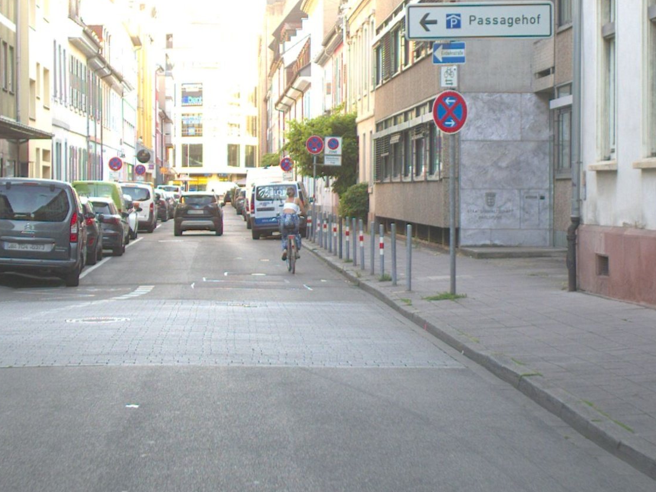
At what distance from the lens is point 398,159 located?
208ft

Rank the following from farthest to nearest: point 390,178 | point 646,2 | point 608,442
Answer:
point 390,178, point 646,2, point 608,442

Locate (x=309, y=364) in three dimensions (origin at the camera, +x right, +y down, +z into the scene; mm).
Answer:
(-166, 1063, 18373)

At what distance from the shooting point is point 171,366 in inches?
696

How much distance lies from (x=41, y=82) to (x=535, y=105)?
22.2 metres

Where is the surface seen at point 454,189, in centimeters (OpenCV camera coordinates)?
(299, -132, 4810)

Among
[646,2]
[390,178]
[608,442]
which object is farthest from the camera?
[390,178]

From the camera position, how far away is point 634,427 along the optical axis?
12989 millimetres

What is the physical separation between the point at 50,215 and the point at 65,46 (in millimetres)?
39273

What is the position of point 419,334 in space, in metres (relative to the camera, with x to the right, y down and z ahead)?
(0.99, 0.95, 22.04)

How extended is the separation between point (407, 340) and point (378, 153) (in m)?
54.9

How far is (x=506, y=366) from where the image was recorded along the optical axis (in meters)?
18.1

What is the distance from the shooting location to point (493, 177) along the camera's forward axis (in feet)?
151

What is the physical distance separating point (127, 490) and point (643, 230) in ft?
51.8

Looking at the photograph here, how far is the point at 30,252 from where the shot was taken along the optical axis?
3350cm

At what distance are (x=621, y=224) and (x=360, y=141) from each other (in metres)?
39.6

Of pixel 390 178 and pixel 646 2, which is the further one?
pixel 390 178

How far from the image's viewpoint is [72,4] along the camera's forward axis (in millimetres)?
77857

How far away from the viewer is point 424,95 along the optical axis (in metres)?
55.8

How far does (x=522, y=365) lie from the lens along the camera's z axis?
17212mm

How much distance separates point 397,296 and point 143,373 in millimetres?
13567

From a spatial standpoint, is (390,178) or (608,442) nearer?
(608,442)
